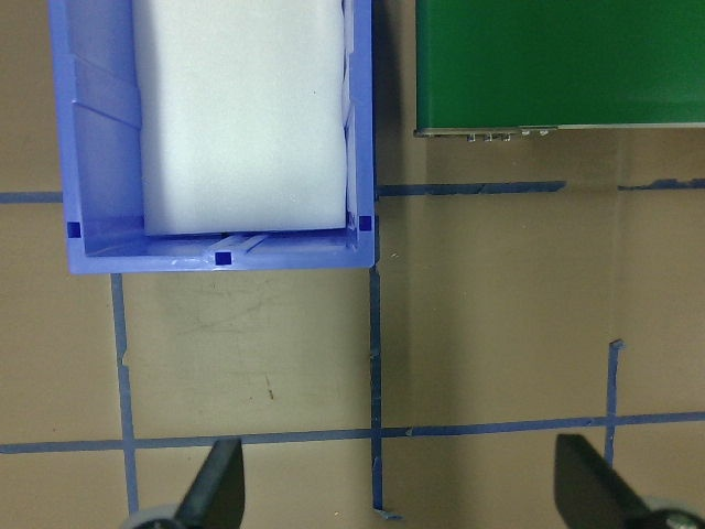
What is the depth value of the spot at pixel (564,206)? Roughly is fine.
49 cm
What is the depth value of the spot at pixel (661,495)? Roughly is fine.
53 cm
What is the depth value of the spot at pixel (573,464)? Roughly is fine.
13 cm
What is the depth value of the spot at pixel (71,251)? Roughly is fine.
33 cm
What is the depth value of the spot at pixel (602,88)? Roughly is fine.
40 cm
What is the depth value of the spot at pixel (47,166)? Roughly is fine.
46 cm
